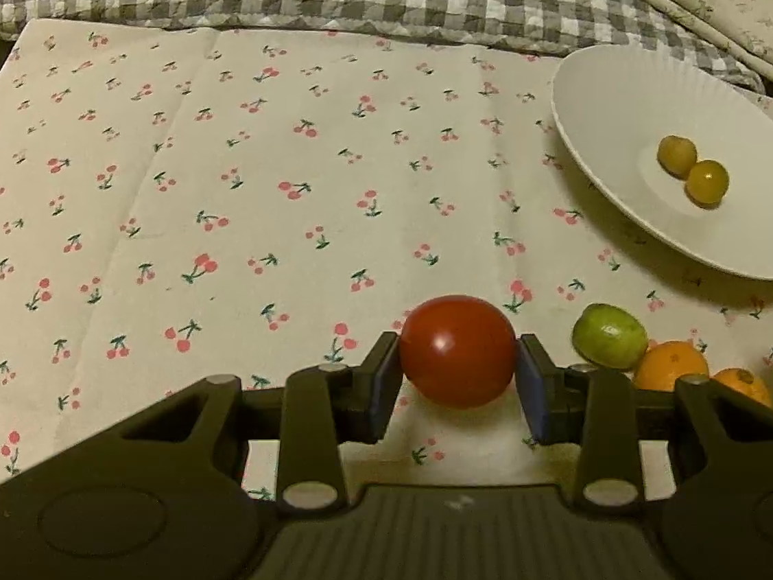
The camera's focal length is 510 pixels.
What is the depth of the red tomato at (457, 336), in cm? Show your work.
Physical size ≈ 3.5 cm
Edges: (457, 295), (457, 408)
Apparent size = 408 − 295 = 113 px
Depth = focal length × physical size / apparent size = 510 × 3.5 / 113 = 15.8 cm
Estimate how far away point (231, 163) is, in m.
0.262
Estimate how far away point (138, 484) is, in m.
0.054
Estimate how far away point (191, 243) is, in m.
0.225
